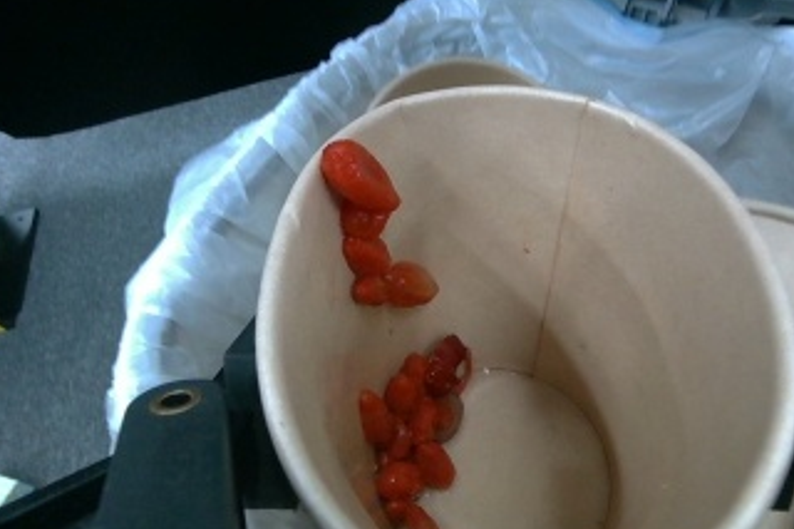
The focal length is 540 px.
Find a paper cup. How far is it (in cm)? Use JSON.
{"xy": [524, 336], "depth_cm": 16.2}
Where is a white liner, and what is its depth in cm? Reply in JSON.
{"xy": [695, 75], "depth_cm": 17.9}
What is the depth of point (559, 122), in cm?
10.0
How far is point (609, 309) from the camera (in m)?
0.128
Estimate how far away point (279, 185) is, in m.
0.172
